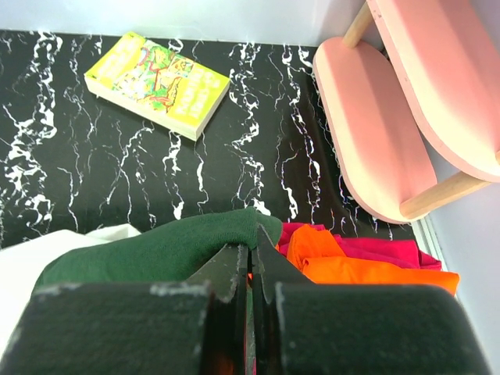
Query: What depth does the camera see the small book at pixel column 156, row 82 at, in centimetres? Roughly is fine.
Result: The camera is 50 centimetres from the small book at pixel column 156, row 82.
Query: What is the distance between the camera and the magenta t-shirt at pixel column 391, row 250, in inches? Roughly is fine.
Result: The camera is 18 inches from the magenta t-shirt at pixel column 391, row 250.
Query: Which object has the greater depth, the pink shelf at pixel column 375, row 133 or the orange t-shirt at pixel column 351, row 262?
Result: The pink shelf lies farther out.
